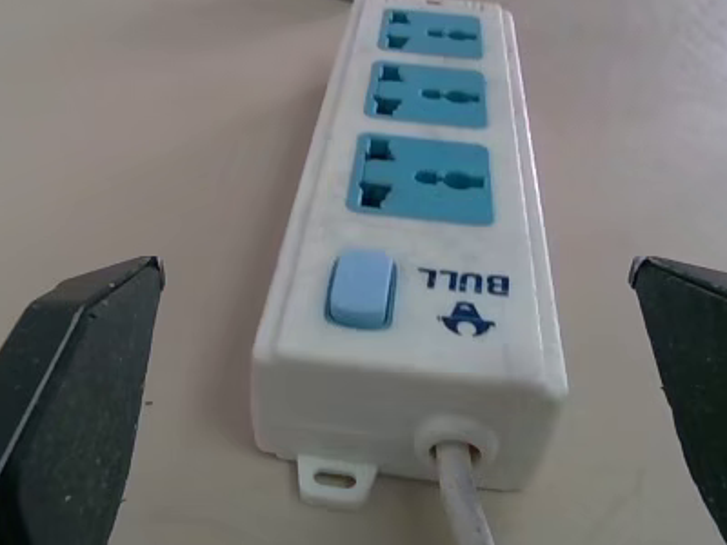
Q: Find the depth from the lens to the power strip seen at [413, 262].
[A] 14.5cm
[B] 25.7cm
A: [A]
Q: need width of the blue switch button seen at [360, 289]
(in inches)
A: 0.5in
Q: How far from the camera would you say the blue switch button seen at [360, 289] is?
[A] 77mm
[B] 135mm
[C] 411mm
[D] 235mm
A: [B]
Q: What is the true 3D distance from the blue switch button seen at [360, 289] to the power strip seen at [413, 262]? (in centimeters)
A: 1.6cm
